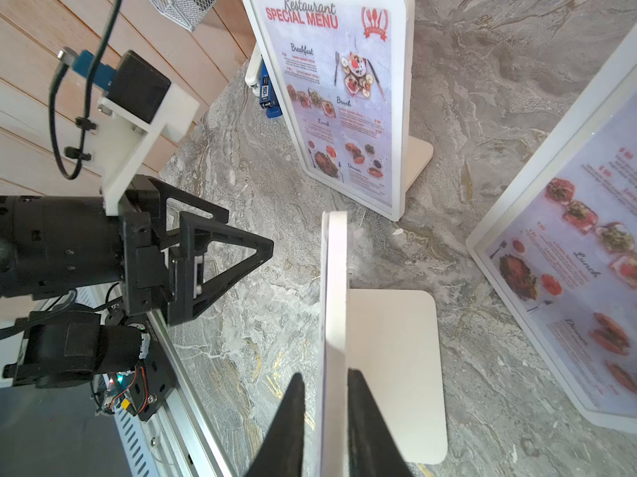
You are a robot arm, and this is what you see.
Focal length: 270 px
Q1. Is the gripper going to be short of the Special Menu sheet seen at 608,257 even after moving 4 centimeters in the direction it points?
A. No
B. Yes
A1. B. Yes

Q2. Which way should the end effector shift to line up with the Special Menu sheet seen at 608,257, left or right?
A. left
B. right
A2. B. right

